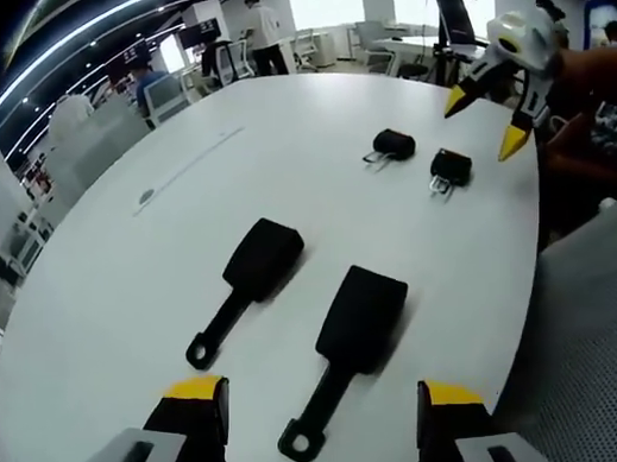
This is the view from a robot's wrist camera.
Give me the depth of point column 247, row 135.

44.6 cm

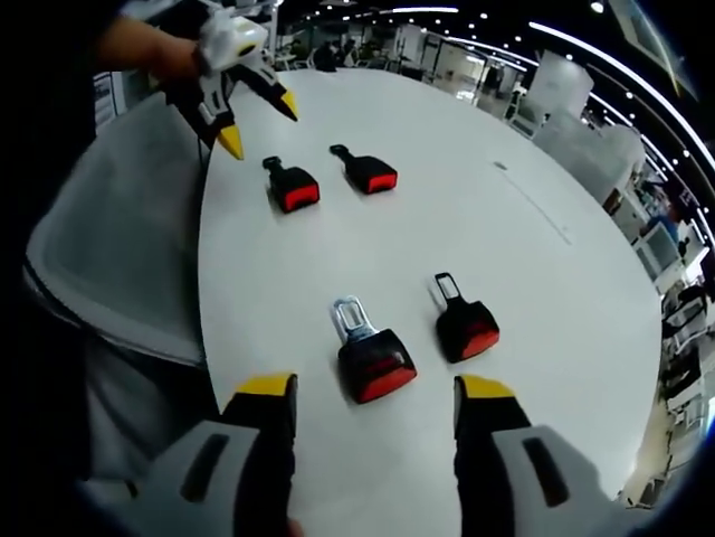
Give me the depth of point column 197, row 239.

25.5 cm

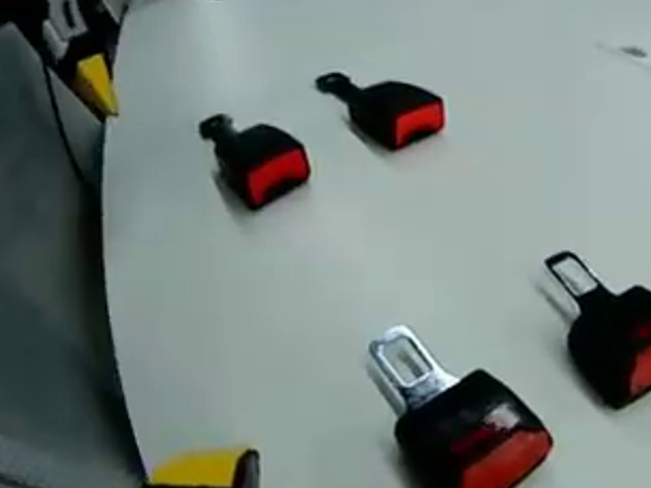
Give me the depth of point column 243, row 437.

19.2 cm

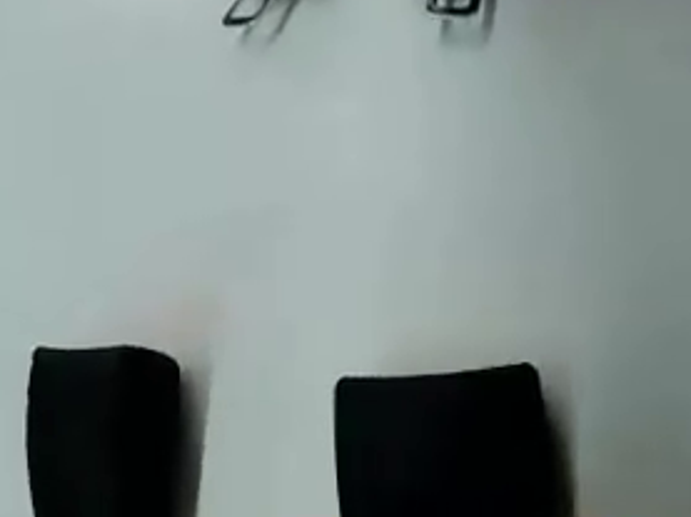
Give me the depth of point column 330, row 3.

21.7 cm

